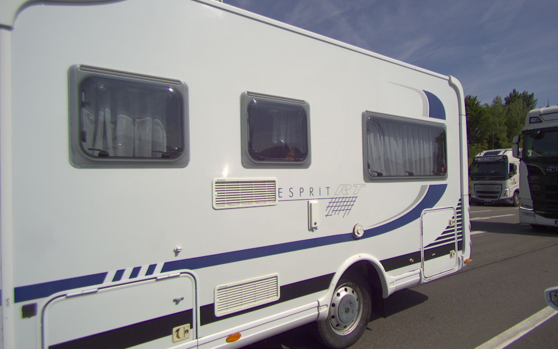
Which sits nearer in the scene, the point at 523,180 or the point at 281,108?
the point at 281,108

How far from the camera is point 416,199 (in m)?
2.93

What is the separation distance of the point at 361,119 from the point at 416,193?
1.01 metres

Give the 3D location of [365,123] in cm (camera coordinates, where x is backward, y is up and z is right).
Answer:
(-265, 47, 78)

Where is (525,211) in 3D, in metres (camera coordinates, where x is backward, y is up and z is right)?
(-8.86, -1.04, 7.57)

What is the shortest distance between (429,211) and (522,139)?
8.67 metres

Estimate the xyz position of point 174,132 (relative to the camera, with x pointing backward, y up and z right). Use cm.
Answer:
(-175, 26, -65)

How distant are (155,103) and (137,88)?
0.13 m

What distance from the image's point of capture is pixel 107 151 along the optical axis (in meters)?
1.58

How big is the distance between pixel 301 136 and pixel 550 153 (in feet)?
32.3

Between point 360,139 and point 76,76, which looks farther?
point 360,139

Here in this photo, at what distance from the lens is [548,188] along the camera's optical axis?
8.38 m

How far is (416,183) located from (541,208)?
8.43 m

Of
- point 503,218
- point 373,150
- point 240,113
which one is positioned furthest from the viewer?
point 503,218

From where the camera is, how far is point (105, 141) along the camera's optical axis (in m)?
1.58

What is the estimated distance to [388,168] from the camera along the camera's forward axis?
113 inches

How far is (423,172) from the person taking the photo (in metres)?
3.25

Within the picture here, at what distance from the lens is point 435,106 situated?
122 inches

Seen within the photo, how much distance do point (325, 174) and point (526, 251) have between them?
615cm

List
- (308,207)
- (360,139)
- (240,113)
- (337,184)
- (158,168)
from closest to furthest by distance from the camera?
1. (158,168)
2. (240,113)
3. (308,207)
4. (337,184)
5. (360,139)

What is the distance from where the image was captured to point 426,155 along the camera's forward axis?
10.7ft

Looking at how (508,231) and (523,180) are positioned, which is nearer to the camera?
(508,231)

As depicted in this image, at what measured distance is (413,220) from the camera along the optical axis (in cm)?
288
